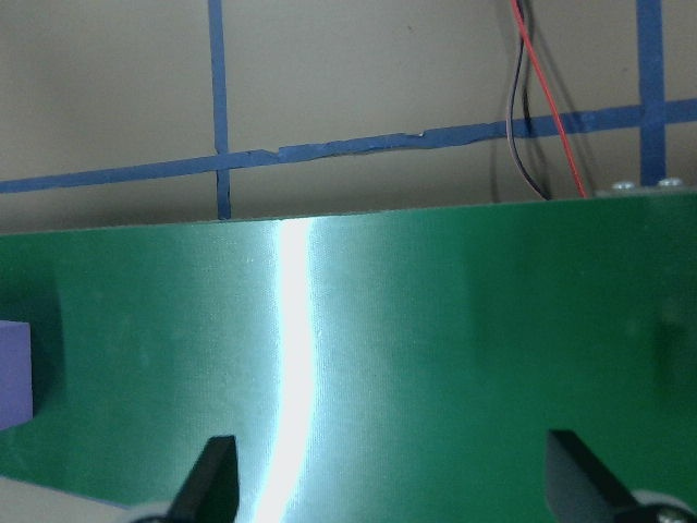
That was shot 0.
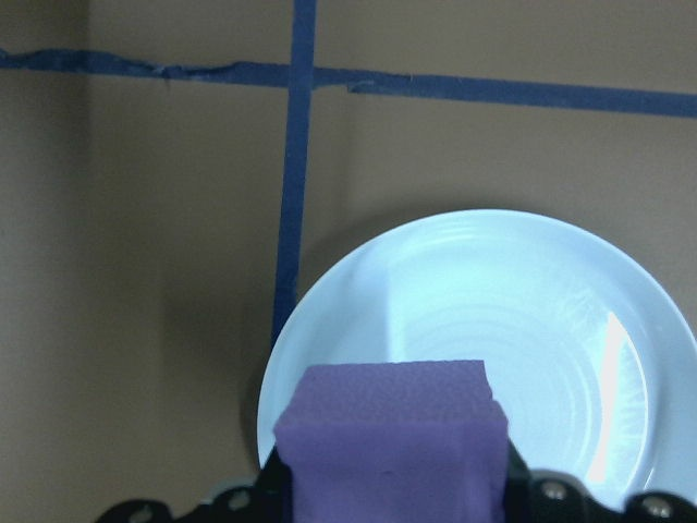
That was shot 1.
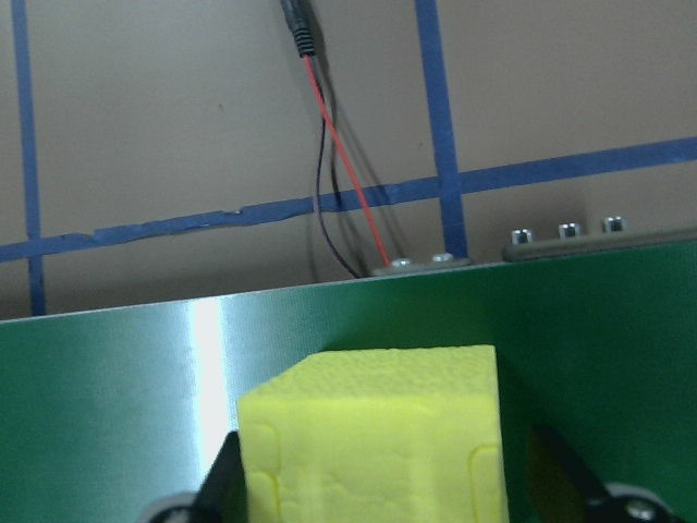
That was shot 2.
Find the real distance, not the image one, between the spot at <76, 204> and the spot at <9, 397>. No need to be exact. 0.12 meters.
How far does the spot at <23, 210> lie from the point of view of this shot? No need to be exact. 0.29 meters.
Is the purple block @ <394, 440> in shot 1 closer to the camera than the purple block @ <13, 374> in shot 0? Yes.
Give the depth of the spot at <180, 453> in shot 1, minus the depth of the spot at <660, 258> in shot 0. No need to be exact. 0.07 meters.
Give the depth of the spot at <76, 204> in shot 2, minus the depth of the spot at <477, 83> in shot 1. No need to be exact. 0.06 meters.
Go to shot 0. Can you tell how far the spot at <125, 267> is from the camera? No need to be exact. 0.26 meters.
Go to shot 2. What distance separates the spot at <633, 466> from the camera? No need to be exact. 0.15 meters.
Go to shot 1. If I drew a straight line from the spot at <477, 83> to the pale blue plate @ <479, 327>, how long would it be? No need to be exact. 0.11 meters.
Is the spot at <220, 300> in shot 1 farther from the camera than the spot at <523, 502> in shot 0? Yes.
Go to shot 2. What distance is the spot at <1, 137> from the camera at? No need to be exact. 0.30 meters.
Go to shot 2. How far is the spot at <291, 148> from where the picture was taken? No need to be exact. 0.25 meters.
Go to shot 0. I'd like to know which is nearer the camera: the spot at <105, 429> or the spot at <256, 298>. The spot at <256, 298>.
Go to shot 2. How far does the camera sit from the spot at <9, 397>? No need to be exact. 0.21 meters.
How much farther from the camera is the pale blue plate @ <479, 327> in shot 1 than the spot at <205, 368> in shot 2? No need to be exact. 0.04 meters.
